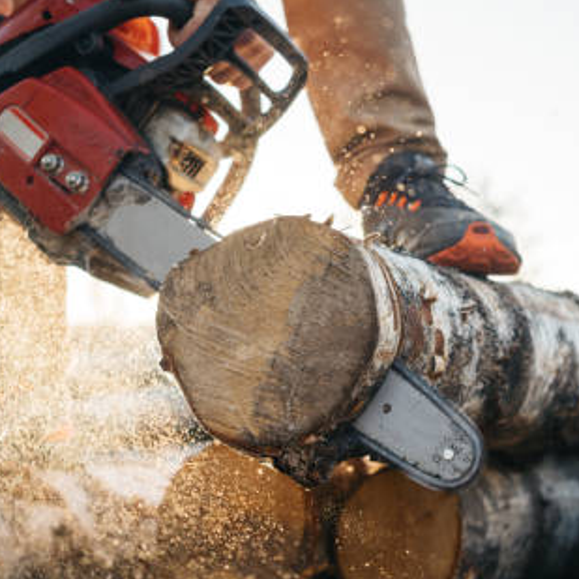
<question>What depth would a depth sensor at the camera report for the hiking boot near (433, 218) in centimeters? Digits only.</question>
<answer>90.3</answer>
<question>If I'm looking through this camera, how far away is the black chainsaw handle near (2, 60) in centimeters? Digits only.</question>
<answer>97.3</answer>
